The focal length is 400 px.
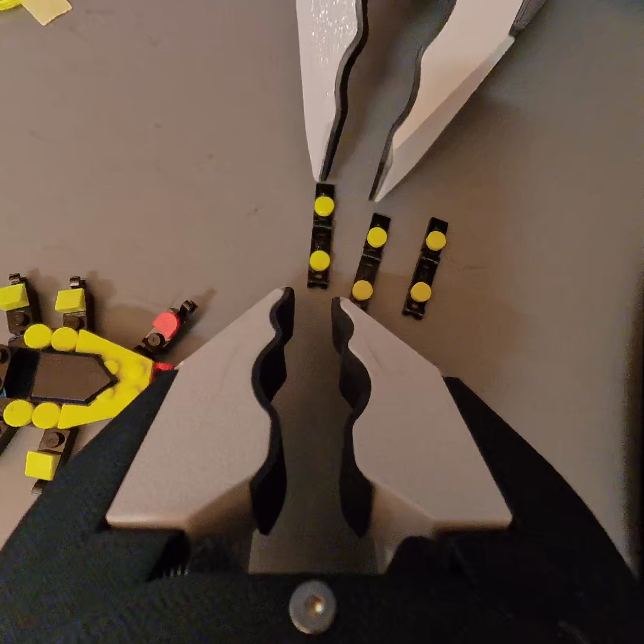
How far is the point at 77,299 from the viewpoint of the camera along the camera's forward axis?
0.14 meters

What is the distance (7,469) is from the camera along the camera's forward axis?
132 millimetres

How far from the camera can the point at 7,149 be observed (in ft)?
0.53

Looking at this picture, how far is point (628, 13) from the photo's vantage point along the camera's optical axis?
22.6 cm

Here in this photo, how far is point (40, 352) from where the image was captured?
12.5 cm

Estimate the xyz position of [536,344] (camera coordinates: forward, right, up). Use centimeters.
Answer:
(16.9, 9.1, -1.0)

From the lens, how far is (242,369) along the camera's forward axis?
0.314 ft

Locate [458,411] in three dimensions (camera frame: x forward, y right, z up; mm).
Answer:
(84, 29, -20)

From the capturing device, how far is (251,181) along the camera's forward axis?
171mm

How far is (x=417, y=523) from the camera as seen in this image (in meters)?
0.06

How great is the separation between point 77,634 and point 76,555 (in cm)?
1.4

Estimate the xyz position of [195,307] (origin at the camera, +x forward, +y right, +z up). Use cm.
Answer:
(14.6, -4.6, 0.5)

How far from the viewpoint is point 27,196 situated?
6.19 inches
